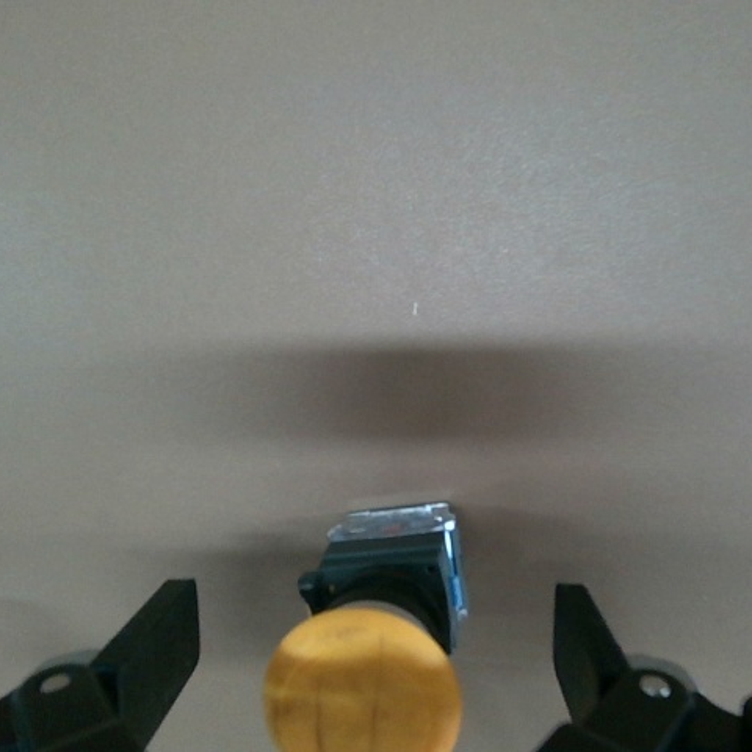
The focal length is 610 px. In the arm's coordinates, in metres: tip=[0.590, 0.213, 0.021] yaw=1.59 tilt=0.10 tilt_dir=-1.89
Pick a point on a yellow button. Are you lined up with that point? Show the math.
Yellow button: at (365, 690)
Spot straight below the gripper: (382, 599)
Gap right in the image ≈ 0.004 m
Gap up in the image ≈ 0.005 m (measured in the arm's xy plane; from this camera angle, the point appears below the landing spot)
Image right, in the arm's axes = (cos(yaw), sin(yaw)) = (cos(1.59), sin(1.59)) = (-0.019, 1.000)
Image up, in the arm's axes = (-sin(yaw), cos(yaw)) = (-1.000, -0.019)
Move = gap right · image right + gap up · image up = 0.004 · (-0.019, 1.000) + 0.005 · (-1.000, -0.019) = (-0.005, 0.004) m
Target = tip + move = (0.590, 0.213) + (-0.005, 0.004) = (0.585, 0.217) m
Distance to move = √((-0.005)² + 0.004²) = 0.006 m
Lined up (within 0.02 m)? 0.006 < 0.02, so yes
